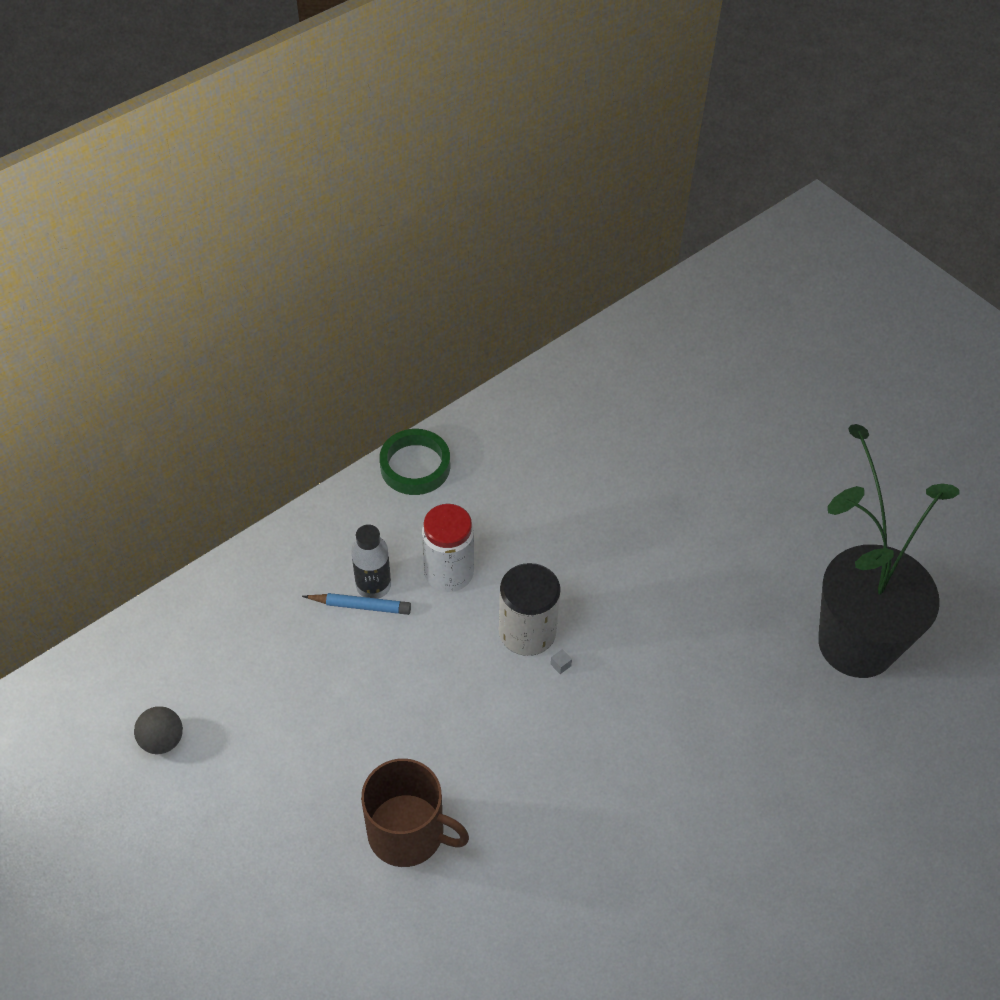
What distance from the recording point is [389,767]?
1.522 m

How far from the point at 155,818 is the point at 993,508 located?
117.6 cm

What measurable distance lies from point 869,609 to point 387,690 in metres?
0.596

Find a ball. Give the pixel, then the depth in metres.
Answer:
(158,730), 1.584 metres

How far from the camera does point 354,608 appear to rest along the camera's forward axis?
1.740 meters

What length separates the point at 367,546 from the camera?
1667mm

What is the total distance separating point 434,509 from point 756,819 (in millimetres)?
541

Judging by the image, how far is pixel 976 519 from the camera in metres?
1.843

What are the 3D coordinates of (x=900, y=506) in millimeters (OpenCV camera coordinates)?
(552, 9, 1854)

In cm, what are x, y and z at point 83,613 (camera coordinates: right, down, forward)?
(-67.3, 18.3, 217.3)

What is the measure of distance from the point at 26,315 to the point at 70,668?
1.464 ft

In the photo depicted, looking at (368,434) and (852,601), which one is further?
(368,434)

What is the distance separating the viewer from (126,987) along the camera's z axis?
4.806 ft

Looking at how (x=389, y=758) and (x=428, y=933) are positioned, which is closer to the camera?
(x=428, y=933)

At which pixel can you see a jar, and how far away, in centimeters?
[448, 547], 167.5 centimeters

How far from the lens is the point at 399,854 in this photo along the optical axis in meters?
1.515

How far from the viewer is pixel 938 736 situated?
1654 millimetres

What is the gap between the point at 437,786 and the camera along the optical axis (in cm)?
150.2

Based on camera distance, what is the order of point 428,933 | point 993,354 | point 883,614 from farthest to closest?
point 993,354 → point 883,614 → point 428,933
